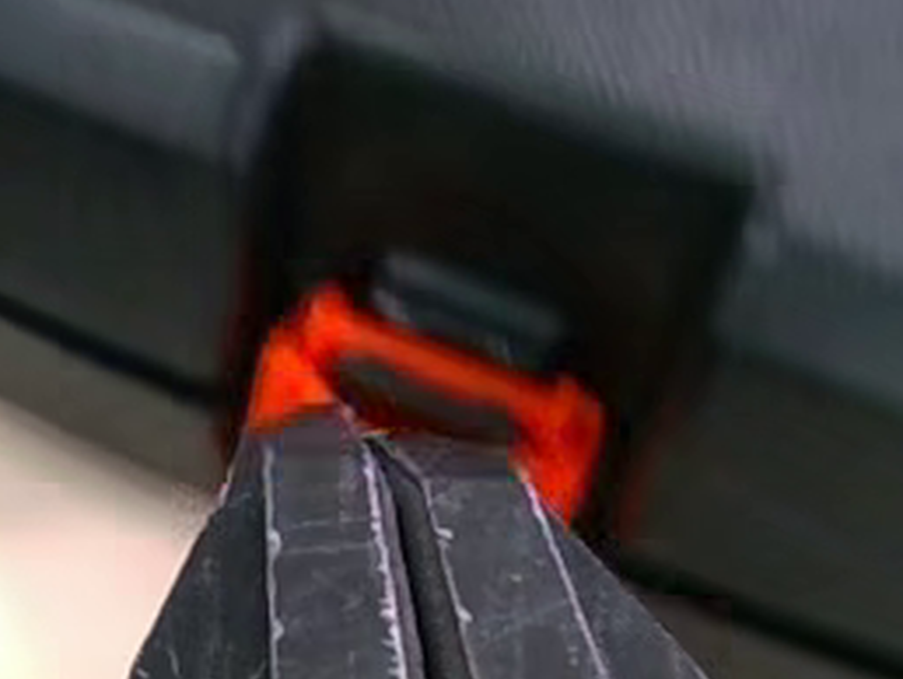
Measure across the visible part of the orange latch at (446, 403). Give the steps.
Physical size ≈ 2.9 cm
Edges: (259, 348), (605, 450)
Size in the image = sqrt((605 - 259)^2 + (450 - 348)^2) = 361 px
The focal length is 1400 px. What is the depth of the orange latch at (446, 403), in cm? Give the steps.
Depth = focal length * physical size / size in the image = 1400 * 2.9 / 361 = 11.2 cm
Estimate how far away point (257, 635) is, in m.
0.068
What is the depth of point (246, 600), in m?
0.071
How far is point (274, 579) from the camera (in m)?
0.071
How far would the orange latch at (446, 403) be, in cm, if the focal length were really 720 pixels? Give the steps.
Depth = focal length * physical size / size in the image = 720 * 2.9 / 361 = 5.8 cm
